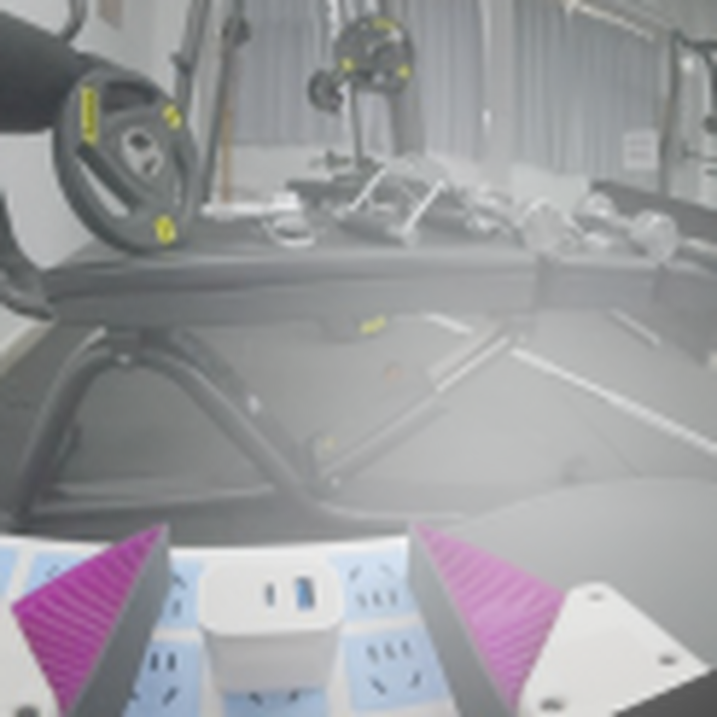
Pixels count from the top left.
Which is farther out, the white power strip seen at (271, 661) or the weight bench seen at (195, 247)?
the weight bench

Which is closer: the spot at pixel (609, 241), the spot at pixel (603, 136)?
the spot at pixel (609, 241)

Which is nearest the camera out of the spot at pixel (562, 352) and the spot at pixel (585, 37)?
the spot at pixel (562, 352)

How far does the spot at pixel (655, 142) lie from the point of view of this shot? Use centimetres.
221 cm

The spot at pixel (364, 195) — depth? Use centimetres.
77 cm

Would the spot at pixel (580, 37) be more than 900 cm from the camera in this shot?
no

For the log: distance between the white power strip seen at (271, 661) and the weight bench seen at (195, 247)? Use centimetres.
54 cm

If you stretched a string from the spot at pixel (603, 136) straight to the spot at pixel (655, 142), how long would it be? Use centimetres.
263 cm

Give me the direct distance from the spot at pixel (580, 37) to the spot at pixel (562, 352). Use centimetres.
394 cm

